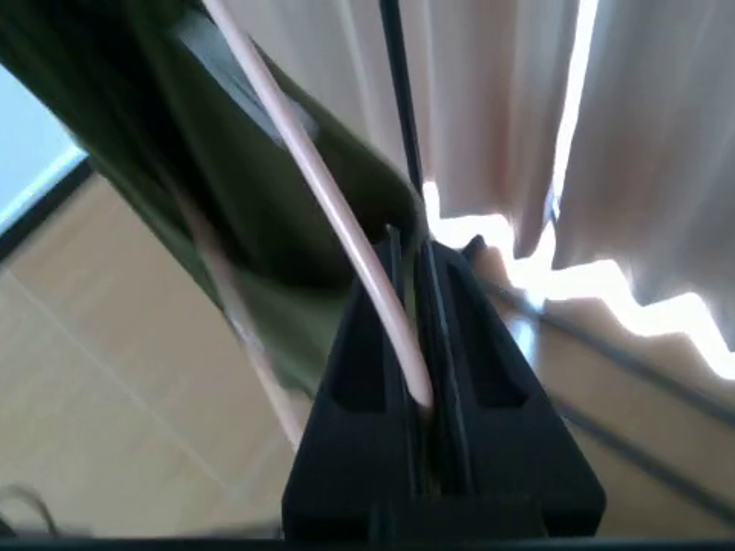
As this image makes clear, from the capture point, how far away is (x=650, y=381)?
3.039ft

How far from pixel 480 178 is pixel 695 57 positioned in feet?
1.360

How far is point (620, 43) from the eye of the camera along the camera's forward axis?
1.863 ft

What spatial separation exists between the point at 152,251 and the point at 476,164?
0.949m

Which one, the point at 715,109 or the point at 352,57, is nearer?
the point at 715,109

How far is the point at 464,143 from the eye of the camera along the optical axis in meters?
0.867

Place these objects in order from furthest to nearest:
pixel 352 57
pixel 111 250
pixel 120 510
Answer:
pixel 111 250
pixel 120 510
pixel 352 57

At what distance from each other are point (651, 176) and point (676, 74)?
0.628 ft

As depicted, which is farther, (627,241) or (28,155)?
(28,155)

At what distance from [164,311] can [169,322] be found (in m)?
0.036

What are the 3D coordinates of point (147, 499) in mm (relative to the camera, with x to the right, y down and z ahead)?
(-482, 492, 1087)

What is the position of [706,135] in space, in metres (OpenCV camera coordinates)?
(0.434, -0.179, 0.626)

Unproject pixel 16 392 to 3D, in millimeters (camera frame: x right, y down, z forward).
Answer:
(-923, 308, 1301)

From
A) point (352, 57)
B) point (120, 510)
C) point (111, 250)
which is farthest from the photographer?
point (111, 250)

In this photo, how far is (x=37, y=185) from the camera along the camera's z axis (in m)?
1.590

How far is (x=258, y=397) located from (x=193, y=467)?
0.203 m

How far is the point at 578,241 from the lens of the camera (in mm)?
947

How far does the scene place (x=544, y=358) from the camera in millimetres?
997

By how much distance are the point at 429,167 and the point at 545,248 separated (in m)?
0.291

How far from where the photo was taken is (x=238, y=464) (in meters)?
1.072

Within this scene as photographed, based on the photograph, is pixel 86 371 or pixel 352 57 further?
pixel 86 371

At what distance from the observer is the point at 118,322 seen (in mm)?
1313

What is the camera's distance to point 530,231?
3.293 feet
